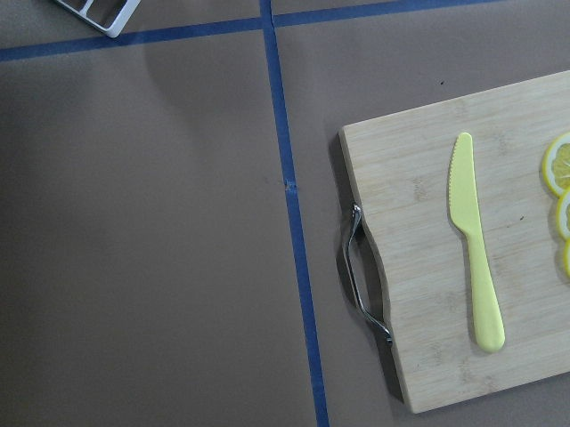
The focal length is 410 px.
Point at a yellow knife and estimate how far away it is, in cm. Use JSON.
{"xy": [474, 249], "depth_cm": 33.1}
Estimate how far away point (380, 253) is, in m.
0.331
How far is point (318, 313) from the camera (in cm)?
34.0
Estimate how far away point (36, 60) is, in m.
0.329
